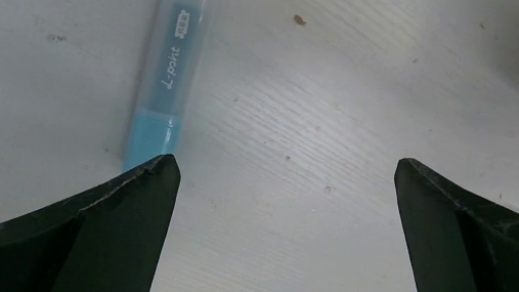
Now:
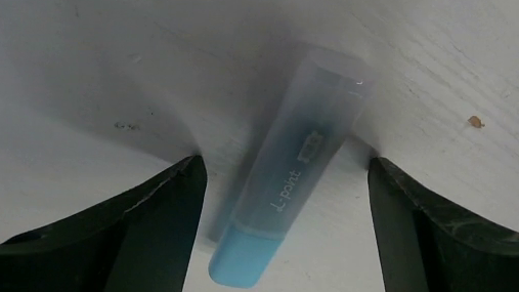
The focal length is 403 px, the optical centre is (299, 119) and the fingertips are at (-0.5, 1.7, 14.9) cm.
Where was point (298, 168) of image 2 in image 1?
[177, 45]
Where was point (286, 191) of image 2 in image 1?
[171, 67]
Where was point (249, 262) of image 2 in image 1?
[151, 144]
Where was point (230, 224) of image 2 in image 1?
[136, 116]
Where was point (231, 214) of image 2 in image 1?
[136, 107]
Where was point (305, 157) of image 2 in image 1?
[180, 33]
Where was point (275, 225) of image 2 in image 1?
[168, 105]
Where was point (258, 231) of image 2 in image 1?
[155, 113]
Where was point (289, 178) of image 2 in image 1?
[171, 54]
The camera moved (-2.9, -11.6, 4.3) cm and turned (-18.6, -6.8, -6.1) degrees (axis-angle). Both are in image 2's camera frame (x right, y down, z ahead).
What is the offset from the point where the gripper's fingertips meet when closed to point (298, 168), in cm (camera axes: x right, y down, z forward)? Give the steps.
In image 1: (177, 45)
Lens distortion: small
Corrected for the turn = (177, 45) rotated by (18.6, 6.8, 6.1) degrees = (233, -112)
Disparity in y = -112 - 168 = -280 px
Pixels from centre = -112 - 119 = -231 px
Depth = (focal length × move down - pixels from centre × move ahead) / disparity = (403 × (-11.6) - (-231) × 4.3) / (-280) = (-4674.8 - (-993.3)) / (-280) = -3681.5 / (-280) = 13.1 cm
Right of the camera = (x - centre x) × depth / focal length = (298 - 299) × 13.1 / 403 = 0.0 cm
Down from the camera = (y - centre y) × depth / focal length = (168 - 119) × 13.1 / 403 = 1.6 cm
From the fingertips = (right, down, depth) - fingertips = (0.0, 1.6, 13.1) - (-0.5, 1.7, 14.9) = (0.5, -0.1, -1.8) cm
Between the fingers? maybe
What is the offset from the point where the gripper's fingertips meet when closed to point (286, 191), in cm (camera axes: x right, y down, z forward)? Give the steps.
In image 1: (171, 67)
Lens distortion: small
Corrected for the turn = (171, 67) rotated by (18.6, 6.8, 6.1) degrees = (226, -85)
Disparity in y = -85 - 191 = -276 px
Pixels from centre = -85 - 119 = -204 px
Depth = (focal length × move down - pixels from centre × move ahead) / disparity = (403 × (-11.6) - (-204) × 4.3) / (-276) = (-4674.8 - (-877.2)) / (-276) = -3797.6 / (-276) = 13.8 cm
Right of the camera = (x - centre x) × depth / focal length = (286 - 299) × 13.8 / 403 = -0.4 cm
Down from the camera = (y - centre y) × depth / focal length = (191 - 119) × 13.8 / 403 = 2.5 cm
From the fingertips = (right, down, depth) - fingertips = (-0.4, 2.5, 13.8) - (-0.5, 1.7, 14.9) = (0.1, 0.8, -1.1) cm
Between the fingers? yes
